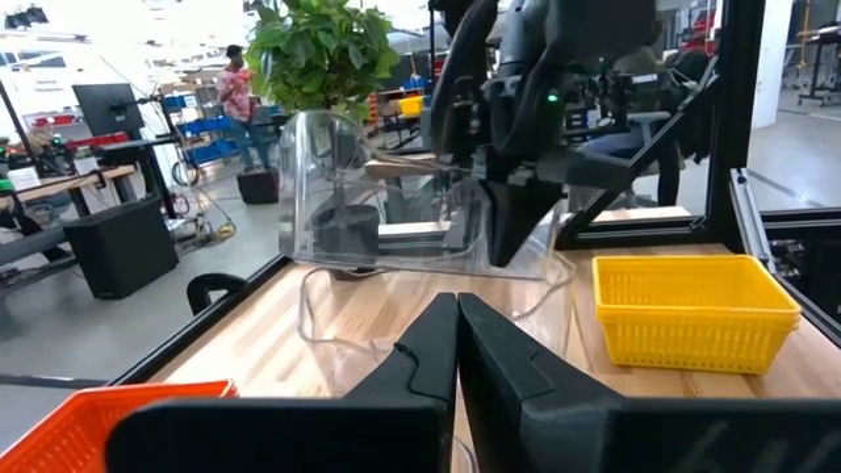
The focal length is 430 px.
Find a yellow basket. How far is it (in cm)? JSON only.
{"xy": [697, 313], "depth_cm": 36.8}
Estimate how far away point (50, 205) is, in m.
3.60
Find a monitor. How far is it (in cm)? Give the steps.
Pixel: (107, 100)
Opposite edges: (82, 111), (136, 104)
Size in pixels = √((136 − 82)² + (111 − 104)²) = 54 px
Physical size ≈ 51.2 cm
Distance from the camera = focal length × physical size ÷ size in pixels = 430 × 51.2 ÷ 54 = 407.7 cm
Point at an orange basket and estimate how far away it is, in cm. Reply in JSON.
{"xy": [59, 447], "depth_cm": 36.8}
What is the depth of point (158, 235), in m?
3.61
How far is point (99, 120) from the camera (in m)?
3.86
